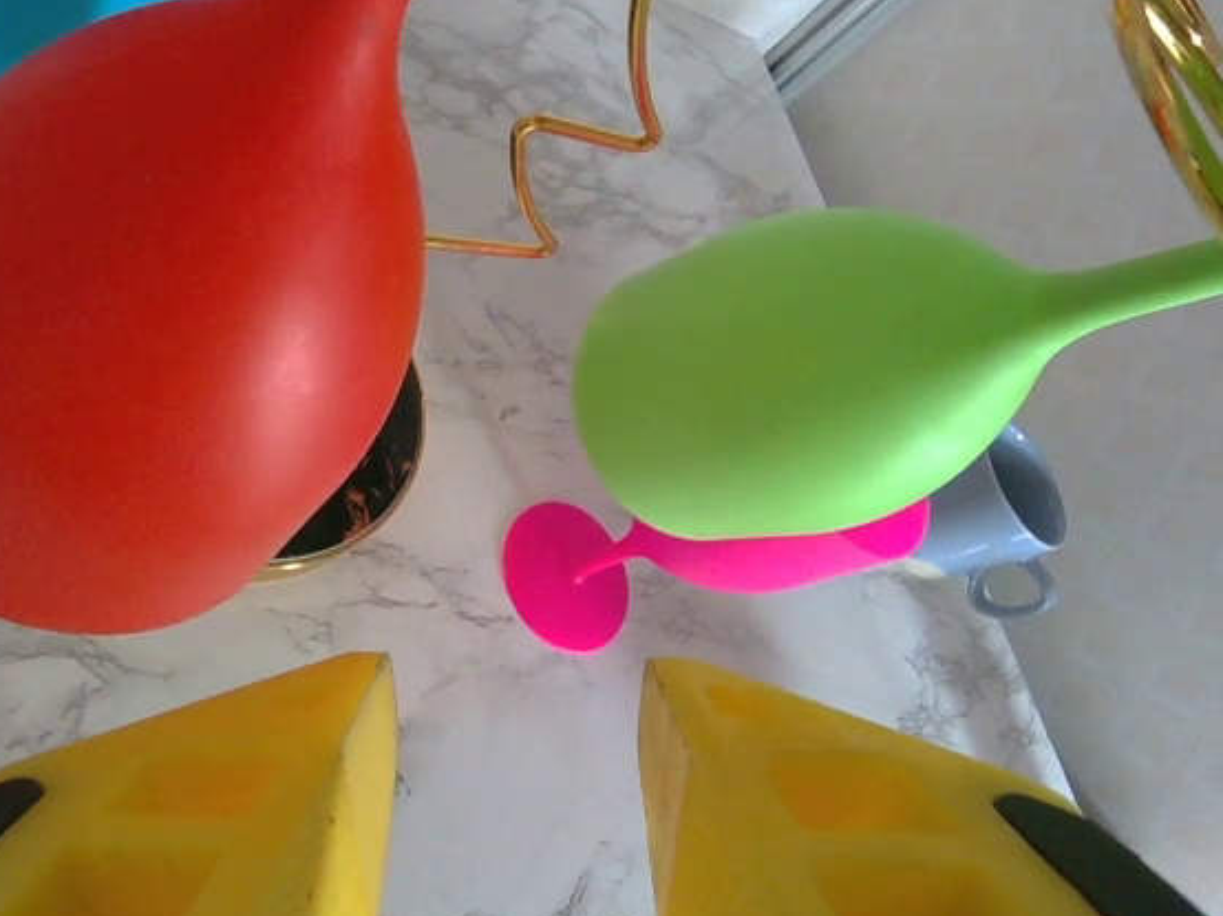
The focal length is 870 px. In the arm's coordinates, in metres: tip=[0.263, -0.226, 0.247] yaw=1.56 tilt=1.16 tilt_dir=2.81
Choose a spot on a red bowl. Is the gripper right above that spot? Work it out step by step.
Red bowl: pixel (144, 327)
Going straight down, the gripper lands at: (73, 844)
Error right in the image ≈ -0.044 m, after correcting for the viewing angle (in raw pixels, the point is right of the landing spot)
Error up in the image ≈ 0.044 m
Image right, in the arm's axes = (cos(yaw), sin(yaw)) = (cos(1.56), sin(1.56)) = (0.011, 1.000)
Image up, in the arm's axes = (-sin(yaw), cos(yaw)) = (-1.000, 0.011)
Move = error right × image right + error up × image up = -0.044 × (0.011, 1.000) + 0.044 × (-1.000, 0.011) = (-0.044, -0.044) m
Target = tip + move = (0.263, -0.226) + (-0.044, -0.044) = (0.219, -0.270) m
Distance to move = √((-0.044)² + (-0.044)²) = 0.062 m
Lined up (within 0.02 m)? 0.062 ≥ 0.02, so no
